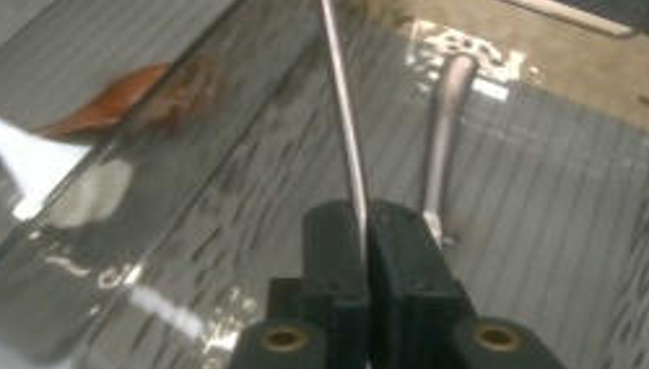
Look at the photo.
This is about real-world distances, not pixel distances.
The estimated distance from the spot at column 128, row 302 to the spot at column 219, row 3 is 22.0 centimeters.
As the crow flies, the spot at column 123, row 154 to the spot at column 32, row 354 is 8.2 centimeters.
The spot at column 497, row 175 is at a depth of 27.3 centimeters.
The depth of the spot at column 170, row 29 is 31.7 centimeters.
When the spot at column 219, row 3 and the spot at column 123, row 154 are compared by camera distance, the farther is the spot at column 219, row 3.
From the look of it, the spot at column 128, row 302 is 15.8 centimeters from the camera.
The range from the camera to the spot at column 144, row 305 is 16.8 centimeters.
